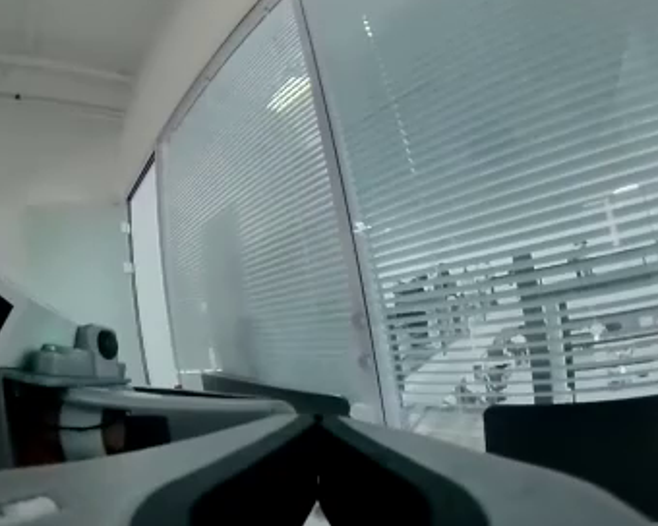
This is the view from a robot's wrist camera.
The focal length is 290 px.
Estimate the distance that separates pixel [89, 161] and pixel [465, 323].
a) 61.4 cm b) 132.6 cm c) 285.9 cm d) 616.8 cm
c
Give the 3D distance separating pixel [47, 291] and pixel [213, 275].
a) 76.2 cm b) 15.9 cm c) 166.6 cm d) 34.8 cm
c
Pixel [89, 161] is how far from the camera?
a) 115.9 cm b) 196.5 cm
b
